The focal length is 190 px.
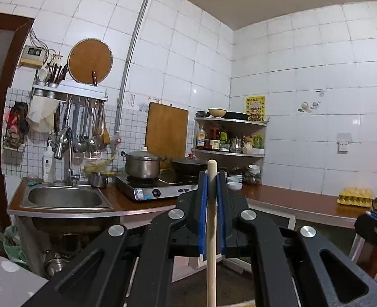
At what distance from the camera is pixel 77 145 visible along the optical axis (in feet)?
3.803

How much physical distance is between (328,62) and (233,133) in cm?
124.2

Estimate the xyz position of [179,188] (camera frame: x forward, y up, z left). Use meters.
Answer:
(1.253, -0.228, 0.059)

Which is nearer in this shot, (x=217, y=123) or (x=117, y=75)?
(x=117, y=75)

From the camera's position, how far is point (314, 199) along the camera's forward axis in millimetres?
1260

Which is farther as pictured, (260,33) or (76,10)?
(260,33)

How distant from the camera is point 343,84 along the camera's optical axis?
3.978 feet

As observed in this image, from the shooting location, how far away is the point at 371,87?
3.290ft

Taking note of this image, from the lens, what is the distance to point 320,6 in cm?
123.0

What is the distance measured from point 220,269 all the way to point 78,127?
1611mm

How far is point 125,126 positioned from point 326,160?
5.734 feet

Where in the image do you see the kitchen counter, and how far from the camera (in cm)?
(289, 200), 131.1 cm

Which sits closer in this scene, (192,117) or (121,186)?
(121,186)

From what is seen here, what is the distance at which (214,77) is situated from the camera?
206.3cm

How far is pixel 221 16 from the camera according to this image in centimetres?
191.9

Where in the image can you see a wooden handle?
[212, 259]

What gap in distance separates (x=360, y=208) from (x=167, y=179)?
1.431m

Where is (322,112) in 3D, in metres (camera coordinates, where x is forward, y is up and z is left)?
(1.410, 0.348, -1.208)

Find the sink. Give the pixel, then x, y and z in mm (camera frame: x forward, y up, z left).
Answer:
(65, 200), at (882, -273, 680)

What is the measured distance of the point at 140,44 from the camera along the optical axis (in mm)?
1448
